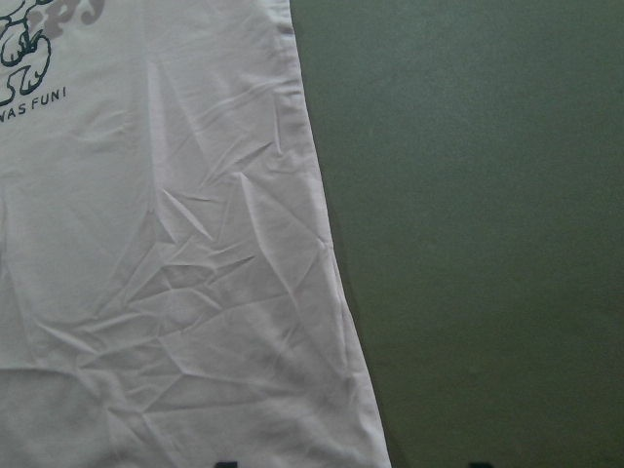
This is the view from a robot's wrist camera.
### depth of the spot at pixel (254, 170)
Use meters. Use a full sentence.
The distance between the lens and the spot at pixel (254, 170) is 0.284 m.

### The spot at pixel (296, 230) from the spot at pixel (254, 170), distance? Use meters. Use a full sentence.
As the crow flies, the spot at pixel (296, 230) to the spot at pixel (254, 170) is 0.052 m.

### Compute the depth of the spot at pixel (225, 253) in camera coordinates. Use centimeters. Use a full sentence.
From the lens, the spot at pixel (225, 253) is about 27.1 cm away.

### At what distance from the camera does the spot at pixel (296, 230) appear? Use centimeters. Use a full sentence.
From where the picture was taken, the spot at pixel (296, 230) is about 26.2 cm away.

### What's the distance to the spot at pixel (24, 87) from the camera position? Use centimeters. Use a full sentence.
In camera coordinates, the spot at pixel (24, 87) has a depth of 36.8 cm.

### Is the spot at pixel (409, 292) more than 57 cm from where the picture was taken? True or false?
False

